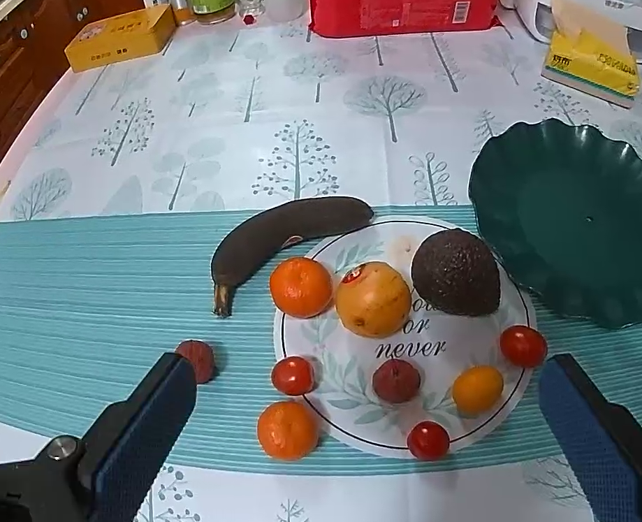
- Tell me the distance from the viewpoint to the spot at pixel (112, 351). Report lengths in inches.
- about 12.8in
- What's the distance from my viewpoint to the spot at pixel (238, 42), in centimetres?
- about 57.9cm
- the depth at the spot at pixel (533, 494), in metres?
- about 0.236m
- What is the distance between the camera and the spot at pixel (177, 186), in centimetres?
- about 41.8cm
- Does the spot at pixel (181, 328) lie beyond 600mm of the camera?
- no
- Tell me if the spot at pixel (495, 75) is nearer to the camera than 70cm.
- yes
